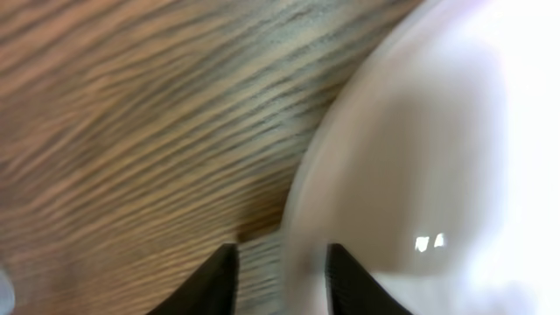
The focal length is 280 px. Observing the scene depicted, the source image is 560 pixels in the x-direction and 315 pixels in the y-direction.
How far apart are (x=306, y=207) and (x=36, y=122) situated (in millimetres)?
108

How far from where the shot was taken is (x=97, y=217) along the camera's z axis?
0.115m

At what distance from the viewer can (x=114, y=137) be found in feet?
0.341

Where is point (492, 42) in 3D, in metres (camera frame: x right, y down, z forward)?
(0.055, -0.029, 0.071)

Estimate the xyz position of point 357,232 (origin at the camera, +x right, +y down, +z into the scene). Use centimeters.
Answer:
(2.6, 2.5, 9.2)

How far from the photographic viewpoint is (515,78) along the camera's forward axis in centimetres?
7.3

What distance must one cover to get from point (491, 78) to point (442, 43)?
16mm

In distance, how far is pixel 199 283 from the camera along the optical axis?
66mm

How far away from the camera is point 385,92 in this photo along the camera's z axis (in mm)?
79

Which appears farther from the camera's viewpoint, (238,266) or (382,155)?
(238,266)

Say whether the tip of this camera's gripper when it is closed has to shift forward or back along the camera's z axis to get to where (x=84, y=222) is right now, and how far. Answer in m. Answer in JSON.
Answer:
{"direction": "forward", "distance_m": 0.022}

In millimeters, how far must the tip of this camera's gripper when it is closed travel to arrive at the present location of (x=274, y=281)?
17

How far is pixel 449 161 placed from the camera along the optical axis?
0.081 metres

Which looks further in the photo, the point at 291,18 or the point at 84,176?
the point at 84,176

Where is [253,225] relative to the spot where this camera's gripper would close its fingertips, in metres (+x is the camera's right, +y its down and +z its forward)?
(-0.009, -0.010, 0.008)

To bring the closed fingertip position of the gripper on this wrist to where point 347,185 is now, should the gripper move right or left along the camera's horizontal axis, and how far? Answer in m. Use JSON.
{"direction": "right", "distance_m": 0.022}

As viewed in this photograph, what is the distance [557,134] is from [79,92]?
151 mm

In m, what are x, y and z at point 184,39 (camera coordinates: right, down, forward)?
(-0.030, -0.037, 0.090)

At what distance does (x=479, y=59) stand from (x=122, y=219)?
0.131 metres

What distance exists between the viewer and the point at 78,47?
0.098m

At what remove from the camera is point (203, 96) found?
3.70 inches

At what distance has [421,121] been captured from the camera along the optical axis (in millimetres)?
80

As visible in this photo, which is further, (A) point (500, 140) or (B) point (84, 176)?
(B) point (84, 176)

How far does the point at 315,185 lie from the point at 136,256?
8.1cm

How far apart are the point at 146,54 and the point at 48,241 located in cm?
9.5
